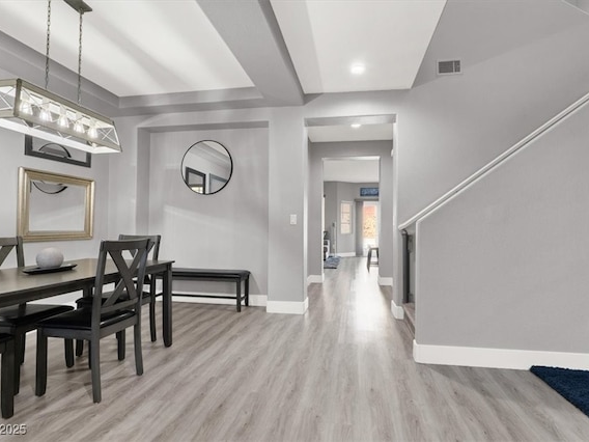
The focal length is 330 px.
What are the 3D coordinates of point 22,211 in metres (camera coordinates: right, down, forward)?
(-2.98, -0.11, 3.67)

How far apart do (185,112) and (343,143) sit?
307cm

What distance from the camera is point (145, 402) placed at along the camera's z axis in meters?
2.13

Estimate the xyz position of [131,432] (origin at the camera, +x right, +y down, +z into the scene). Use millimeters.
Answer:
(-891, 1152, 1820)

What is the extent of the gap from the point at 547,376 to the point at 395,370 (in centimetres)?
108

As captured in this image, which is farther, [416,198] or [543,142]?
[416,198]

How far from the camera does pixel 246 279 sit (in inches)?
185

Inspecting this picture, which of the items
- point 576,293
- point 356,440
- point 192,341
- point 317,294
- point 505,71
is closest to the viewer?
point 356,440

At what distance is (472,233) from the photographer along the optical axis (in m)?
2.71

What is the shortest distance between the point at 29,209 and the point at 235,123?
8.68 feet

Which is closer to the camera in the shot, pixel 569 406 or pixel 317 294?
pixel 569 406

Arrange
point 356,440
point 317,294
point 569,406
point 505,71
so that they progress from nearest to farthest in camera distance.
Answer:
point 356,440 → point 569,406 → point 505,71 → point 317,294

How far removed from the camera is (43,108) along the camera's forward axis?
2412 millimetres

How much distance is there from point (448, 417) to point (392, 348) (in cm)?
115

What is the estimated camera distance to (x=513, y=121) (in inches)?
151

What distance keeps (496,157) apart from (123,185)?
501 cm

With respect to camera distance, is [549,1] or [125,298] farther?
[549,1]

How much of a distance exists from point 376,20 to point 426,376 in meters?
2.89

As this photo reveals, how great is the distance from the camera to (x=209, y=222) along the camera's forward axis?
4.99 m

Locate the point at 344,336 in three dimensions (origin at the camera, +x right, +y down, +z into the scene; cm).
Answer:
(52, 120, 343)

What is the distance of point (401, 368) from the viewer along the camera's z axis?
2.64 meters

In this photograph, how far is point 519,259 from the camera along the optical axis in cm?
264

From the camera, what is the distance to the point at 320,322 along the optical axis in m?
3.96
